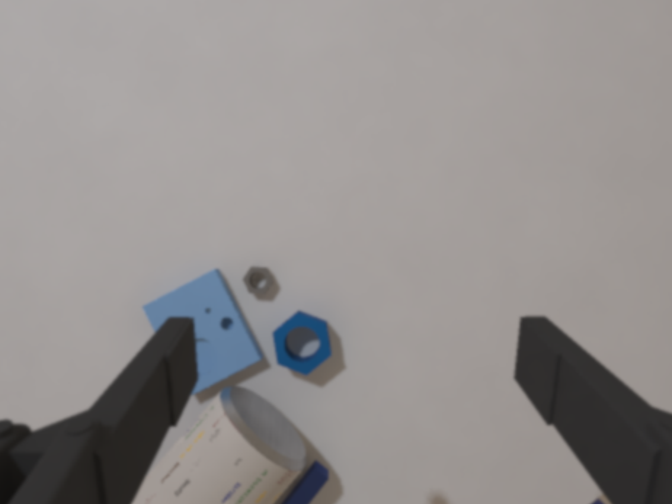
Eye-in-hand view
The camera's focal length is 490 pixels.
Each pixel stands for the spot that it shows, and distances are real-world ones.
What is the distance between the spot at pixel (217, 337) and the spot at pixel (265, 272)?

Approximately 5.8 centimetres

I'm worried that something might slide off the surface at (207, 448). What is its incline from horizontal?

Approximately 35°

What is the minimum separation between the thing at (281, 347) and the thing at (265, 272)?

Approximately 2.5 centimetres

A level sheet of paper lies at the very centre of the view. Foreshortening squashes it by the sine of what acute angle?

Approximately 89°

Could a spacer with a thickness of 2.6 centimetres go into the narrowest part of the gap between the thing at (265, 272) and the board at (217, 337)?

Nope

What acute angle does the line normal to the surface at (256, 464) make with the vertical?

Approximately 11°

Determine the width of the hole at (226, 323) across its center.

Approximately 0.9 centimetres

